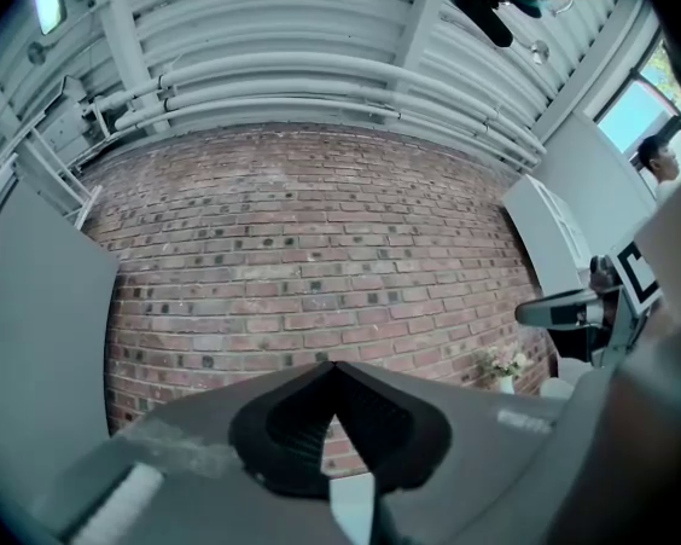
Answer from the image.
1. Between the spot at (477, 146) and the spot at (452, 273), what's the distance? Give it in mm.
About 1413 mm.
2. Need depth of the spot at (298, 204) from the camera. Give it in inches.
Approximately 28.1 in.
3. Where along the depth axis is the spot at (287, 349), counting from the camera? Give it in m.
Close to 0.515 m.
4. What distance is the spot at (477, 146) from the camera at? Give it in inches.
The depth is 47.5 in.
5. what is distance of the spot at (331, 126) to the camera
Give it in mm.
About 1012 mm.
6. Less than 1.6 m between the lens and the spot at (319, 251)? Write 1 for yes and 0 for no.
1
